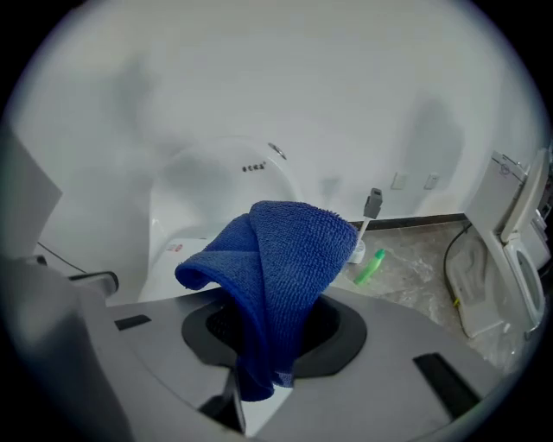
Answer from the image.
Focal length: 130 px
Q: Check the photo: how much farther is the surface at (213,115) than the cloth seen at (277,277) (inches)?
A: By about 12.6 inches.
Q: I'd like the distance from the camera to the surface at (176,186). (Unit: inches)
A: 10.1 inches or so.
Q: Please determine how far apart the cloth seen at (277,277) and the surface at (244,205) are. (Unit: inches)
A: Looks like 8.9 inches.
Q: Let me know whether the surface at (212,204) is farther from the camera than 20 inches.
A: no
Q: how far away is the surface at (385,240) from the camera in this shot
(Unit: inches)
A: The depth is 26.7 inches.
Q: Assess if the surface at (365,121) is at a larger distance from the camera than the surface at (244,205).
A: yes
